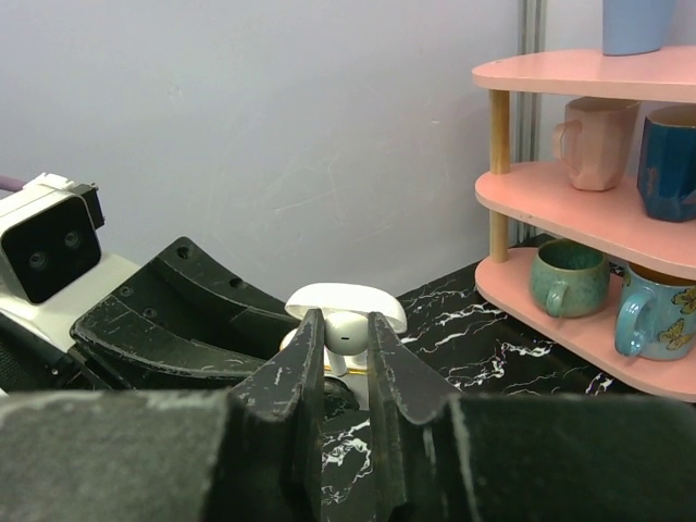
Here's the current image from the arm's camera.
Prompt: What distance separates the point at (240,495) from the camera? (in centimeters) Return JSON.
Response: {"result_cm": 4.5}

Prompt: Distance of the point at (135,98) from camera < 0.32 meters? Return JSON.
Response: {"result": false}

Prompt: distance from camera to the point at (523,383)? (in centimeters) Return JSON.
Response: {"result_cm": 56.4}

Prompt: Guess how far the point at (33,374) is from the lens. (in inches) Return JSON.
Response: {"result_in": 9.2}

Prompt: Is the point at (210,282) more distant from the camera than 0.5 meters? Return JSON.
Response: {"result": false}

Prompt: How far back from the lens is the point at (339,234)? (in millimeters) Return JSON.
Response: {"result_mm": 730}

